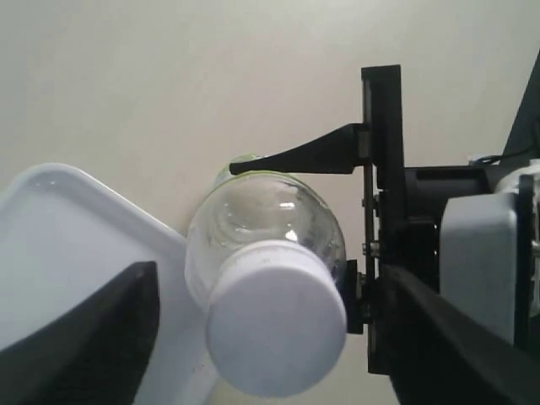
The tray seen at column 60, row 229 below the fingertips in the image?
nope

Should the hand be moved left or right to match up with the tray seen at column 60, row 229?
left

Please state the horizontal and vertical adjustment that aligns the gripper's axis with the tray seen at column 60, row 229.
left by 5.8 inches / down by 2.4 inches

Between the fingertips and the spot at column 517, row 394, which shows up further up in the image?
the fingertips

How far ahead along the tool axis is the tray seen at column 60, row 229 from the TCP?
~6.5 inches

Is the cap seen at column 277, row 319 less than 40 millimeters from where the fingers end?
yep

